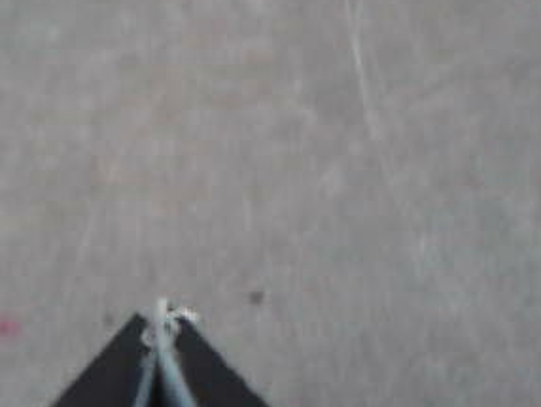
Q: Estimate how far from the lens the spot at (159, 152) is.
A: 379 mm
Q: How much deeper does the spot at (354, 154) sit in the image than the spot at (405, 313)?
A: 74 mm
Q: How much distance separates the camera from the spot at (511, 65)?
A: 431 mm
Q: what is distance of the spot at (116, 366) to the camera
A: 106 mm
Q: If I drew a straight line from the spot at (159, 152) to the spot at (392, 370), how long would it be?
A: 151 mm
Q: Give me the range from the camera to the spot at (392, 370).
A: 282 mm
Q: Estimate the camera's range to the spot at (333, 42).
A: 454 mm
